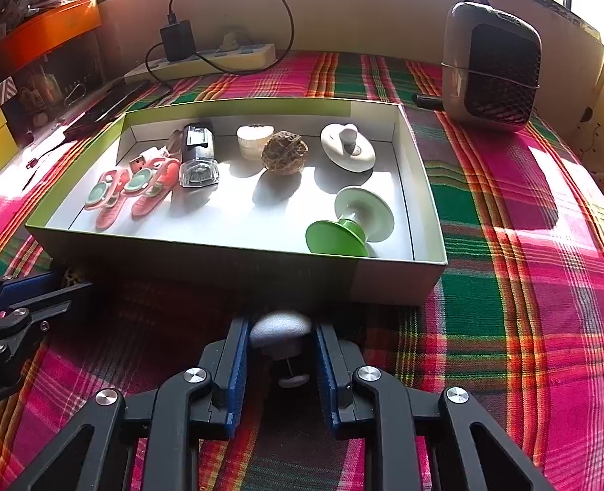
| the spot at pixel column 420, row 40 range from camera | 0.383 m |
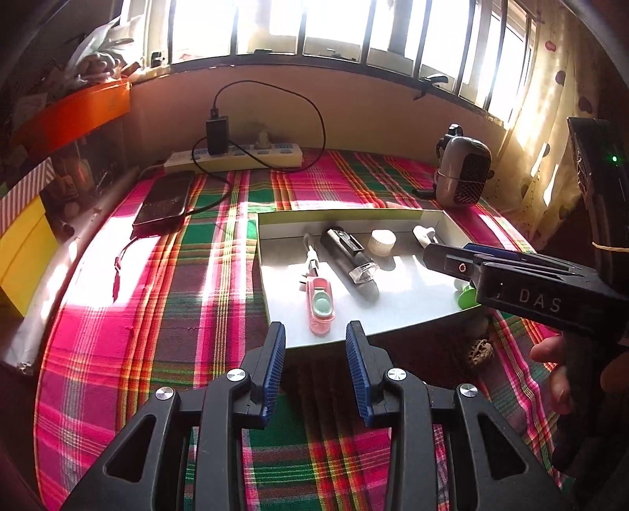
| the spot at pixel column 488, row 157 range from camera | 0.316 m |
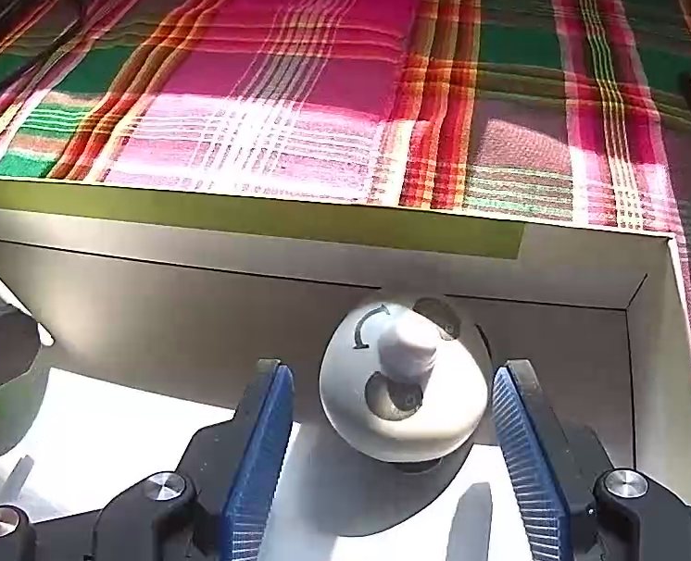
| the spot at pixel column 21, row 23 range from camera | 0.295 m |
